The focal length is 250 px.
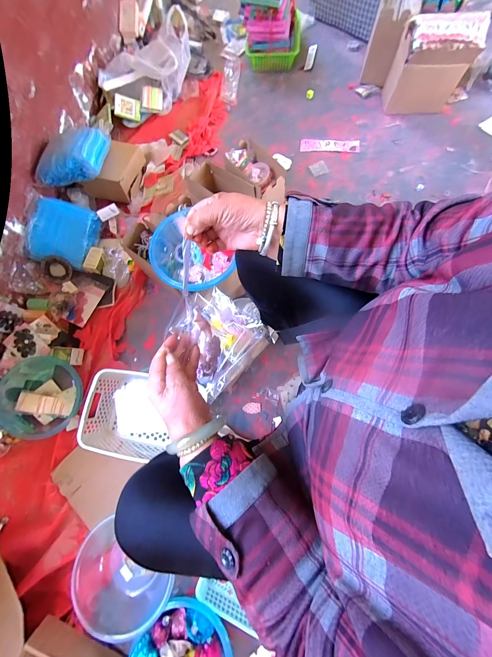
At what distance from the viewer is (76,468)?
2.344 feet

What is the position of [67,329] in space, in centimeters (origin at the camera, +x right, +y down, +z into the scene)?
(-59.3, 0.2, 83.9)

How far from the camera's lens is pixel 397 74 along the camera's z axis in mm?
994

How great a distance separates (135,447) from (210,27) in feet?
6.720

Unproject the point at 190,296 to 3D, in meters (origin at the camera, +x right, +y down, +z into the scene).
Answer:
(-0.127, -0.073, 0.582)

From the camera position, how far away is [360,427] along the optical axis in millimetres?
206

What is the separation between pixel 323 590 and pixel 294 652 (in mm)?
51

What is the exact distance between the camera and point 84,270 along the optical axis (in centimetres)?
88.4

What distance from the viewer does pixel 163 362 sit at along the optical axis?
319 millimetres

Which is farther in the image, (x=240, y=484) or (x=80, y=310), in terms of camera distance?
(x=80, y=310)

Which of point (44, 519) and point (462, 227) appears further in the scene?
point (44, 519)

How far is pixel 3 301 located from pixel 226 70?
1.424 m

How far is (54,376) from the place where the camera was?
2.580ft

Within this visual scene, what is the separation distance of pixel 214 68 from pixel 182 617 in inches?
81.40

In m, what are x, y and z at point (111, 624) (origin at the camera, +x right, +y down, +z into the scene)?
(-0.304, 0.668, 0.572)

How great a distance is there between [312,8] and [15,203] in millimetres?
1743

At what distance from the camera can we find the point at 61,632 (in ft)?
1.912

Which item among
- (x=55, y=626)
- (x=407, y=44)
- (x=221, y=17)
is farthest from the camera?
(x=221, y=17)

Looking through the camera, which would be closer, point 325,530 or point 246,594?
point 325,530

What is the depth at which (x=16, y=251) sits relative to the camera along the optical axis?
2.743 ft

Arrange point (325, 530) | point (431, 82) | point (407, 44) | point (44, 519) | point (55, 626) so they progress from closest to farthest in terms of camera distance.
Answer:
1. point (325, 530)
2. point (55, 626)
3. point (44, 519)
4. point (407, 44)
5. point (431, 82)

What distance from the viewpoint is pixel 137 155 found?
100.0 cm

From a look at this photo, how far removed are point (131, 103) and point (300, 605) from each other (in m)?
1.622
